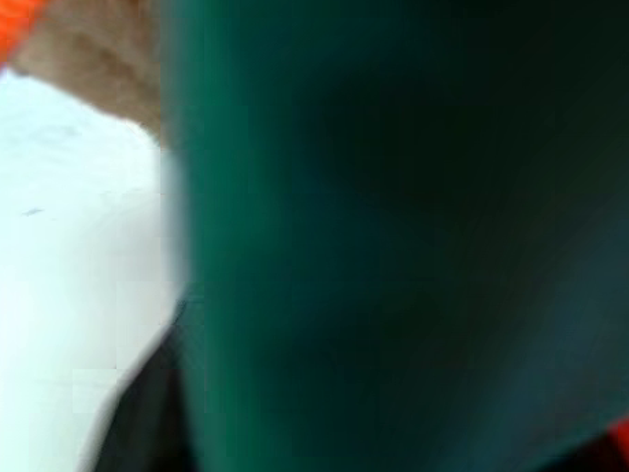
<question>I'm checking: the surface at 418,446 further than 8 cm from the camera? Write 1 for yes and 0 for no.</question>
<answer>0</answer>
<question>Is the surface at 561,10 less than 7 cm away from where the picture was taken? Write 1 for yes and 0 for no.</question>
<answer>1</answer>
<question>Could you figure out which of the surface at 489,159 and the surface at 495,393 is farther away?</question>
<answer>surface at 495,393</answer>
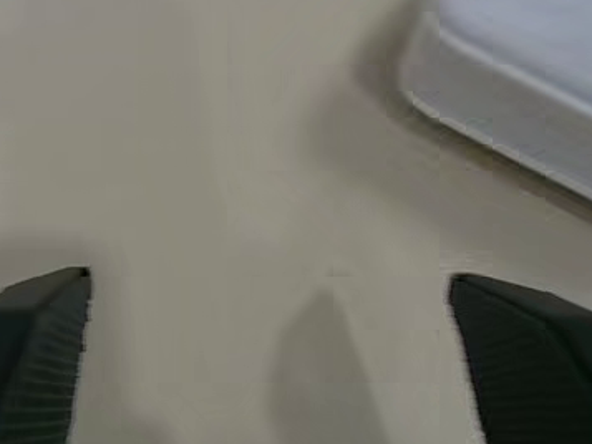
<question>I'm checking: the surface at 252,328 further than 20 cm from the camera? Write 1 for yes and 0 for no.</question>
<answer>0</answer>
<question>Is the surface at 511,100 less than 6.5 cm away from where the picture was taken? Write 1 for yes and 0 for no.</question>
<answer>0</answer>
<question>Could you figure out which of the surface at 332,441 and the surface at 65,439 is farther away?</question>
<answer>surface at 332,441</answer>
